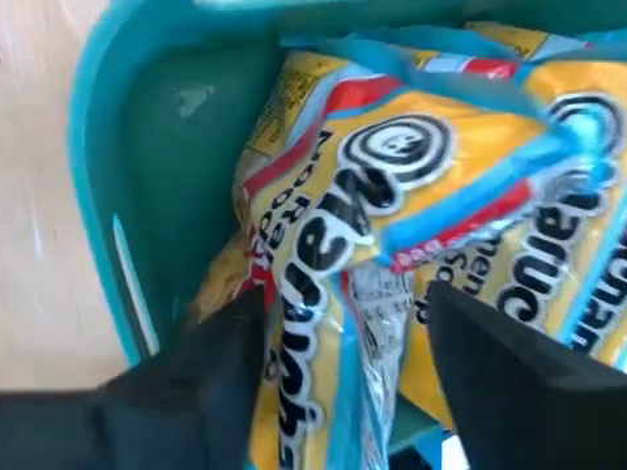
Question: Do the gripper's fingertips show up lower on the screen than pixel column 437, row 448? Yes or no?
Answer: No.

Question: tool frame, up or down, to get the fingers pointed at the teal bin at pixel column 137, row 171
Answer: Up.

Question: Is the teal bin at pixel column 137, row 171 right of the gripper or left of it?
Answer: Left.

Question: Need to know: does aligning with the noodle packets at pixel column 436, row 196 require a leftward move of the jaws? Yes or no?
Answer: No.

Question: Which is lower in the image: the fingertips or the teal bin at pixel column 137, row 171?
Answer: The fingertips.

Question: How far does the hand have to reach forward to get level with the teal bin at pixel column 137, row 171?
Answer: ~6.1 centimetres.

